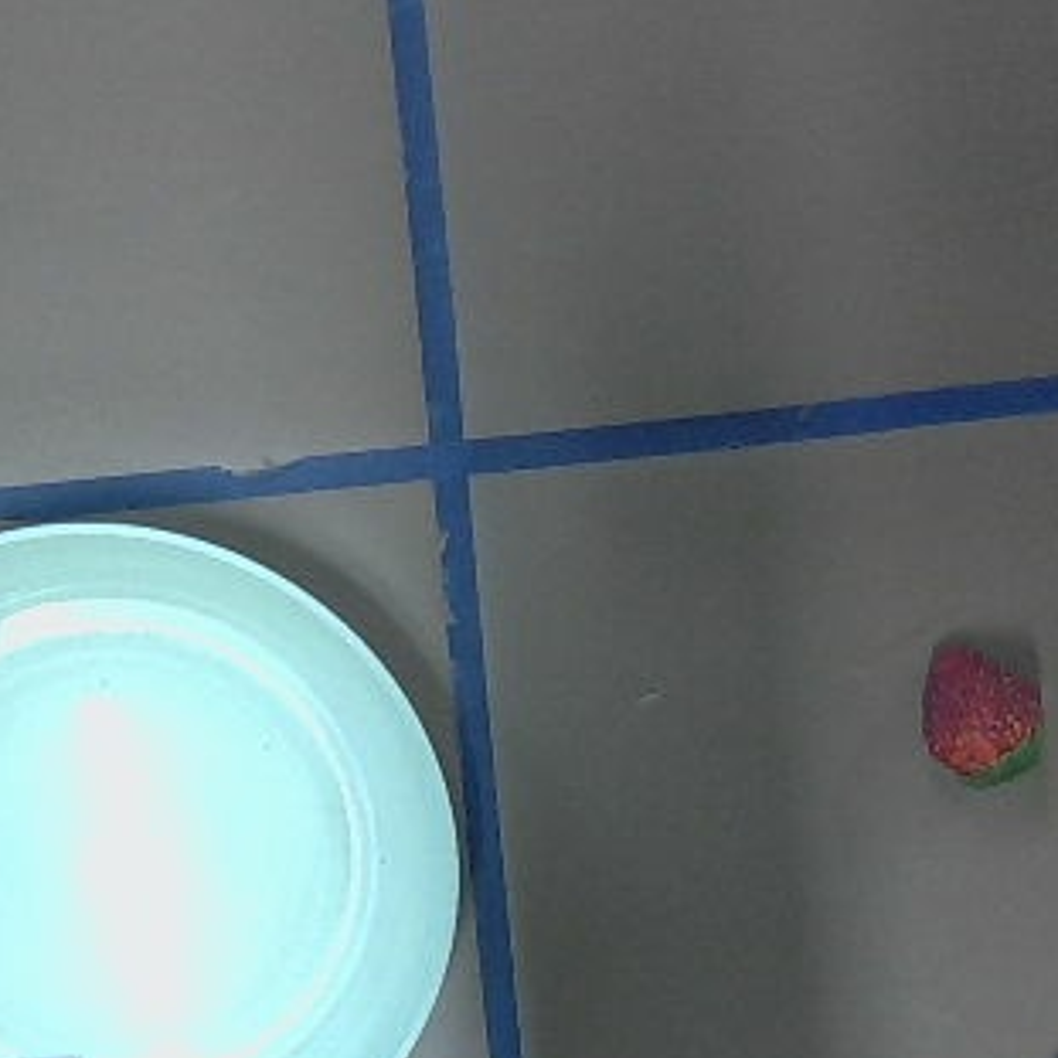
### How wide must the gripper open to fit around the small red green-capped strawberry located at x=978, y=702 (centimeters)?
3.1

